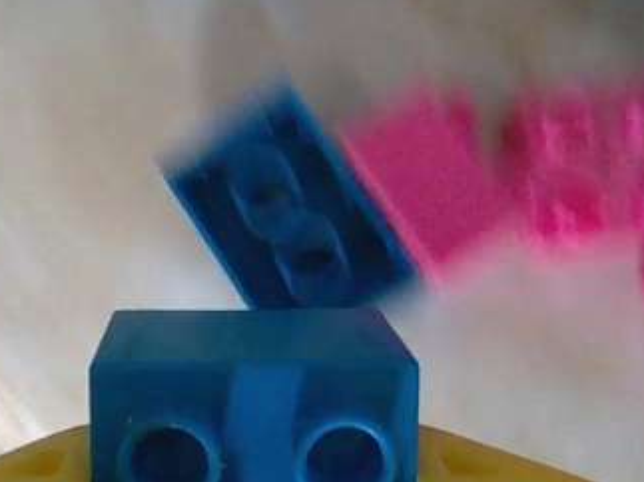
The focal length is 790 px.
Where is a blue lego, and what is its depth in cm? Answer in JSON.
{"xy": [256, 435], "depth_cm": 6.9}
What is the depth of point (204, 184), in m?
0.160
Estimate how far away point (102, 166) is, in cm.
18.6
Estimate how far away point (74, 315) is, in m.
0.183
